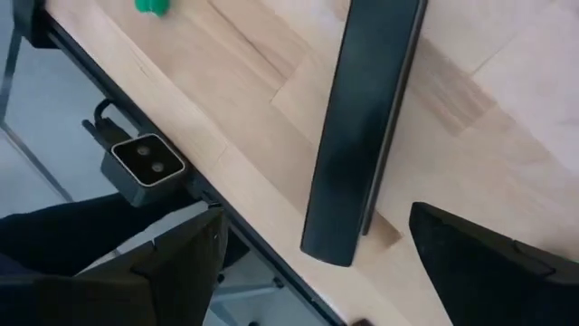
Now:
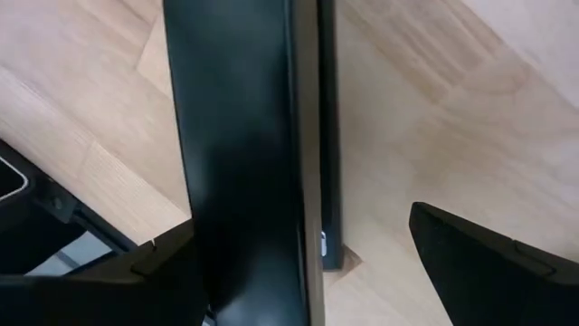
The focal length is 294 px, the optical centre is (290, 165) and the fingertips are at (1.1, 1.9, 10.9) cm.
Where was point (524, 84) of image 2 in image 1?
[509, 128]
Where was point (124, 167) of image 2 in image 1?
[248, 161]
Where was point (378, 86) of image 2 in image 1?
[421, 124]
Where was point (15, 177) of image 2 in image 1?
[177, 162]
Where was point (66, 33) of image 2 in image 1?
[228, 76]
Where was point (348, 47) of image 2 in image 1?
[407, 102]
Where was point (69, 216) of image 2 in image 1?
[198, 193]
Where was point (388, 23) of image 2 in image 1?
[430, 89]
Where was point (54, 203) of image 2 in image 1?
[192, 183]
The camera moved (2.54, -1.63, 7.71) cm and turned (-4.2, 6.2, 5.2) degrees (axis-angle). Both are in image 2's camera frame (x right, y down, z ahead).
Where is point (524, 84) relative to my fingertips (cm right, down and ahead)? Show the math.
Match in image 1: (509, 128)
Lens distortion: small
Corrected for the turn = (509, 128) rotated by (4.2, -6.2, -5.2) degrees = (461, 92)
Parallax in x = 461 − 524 = -63 px
Pixels from centre = 461 − 290 = 171 px
Depth = (focal length × move right − pixels from centre × move ahead) / parallax = (294 × 2.54 − 171 × 7.71) / (-63) = (746.76 − 1318.41) / (-63) = -571.65 / (-63) = 9.1 cm
Right of the camera = (x − centre x) × depth / focal length = (524 − 290) × 9.1 / 294 = 7.2 cm
Down from the camera = (y − centre y) × depth / focal length = (84 − 165) × 9.1 / 294 = -2.5 cm
Offset = (right, down, depth) − fingertips = (7.2, -2.5, 9.1) − (1.1, 1.9, 10.9) = (6.1, -4.4, -1.8) cm
If I closed now, would that point be between the fingertips? no
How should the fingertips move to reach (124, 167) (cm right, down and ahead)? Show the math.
Match in image 1: (248, 161)
Lens distortion: small
Corrected for the turn = (248, 161) rotated by (4.2, -6.2, -5.2) degrees = (214, 144)
Parallax in x = 214 − 124 = 90 px
Pixels from centre = 214 − 290 = -76 px
Depth = (focal length × move right − pixels from centre × move ahead) / parallax = (294 × 2.54 − (-76) × 7.71) / 90 = (746.76 − (-585.96)) / 90 = 1332.72 / 90 = 14.8 cm
Right of the camera = (x − centre x) × depth / focal length = (124 − 290) × 14.8 / 294 = -8.4 cm
Down from the camera = (y − centre y) × depth / focal length = (167 − 165) × 14.8 / 294 = 0.1 cm
Offset = (right, down, depth) − fingertips = (-8.4, 0.1, 14.8) − (1.1, 1.9, 10.9) = (-9.5, -1.8, 3.9) cm
If I closed now, would that point be between the fingertips? no
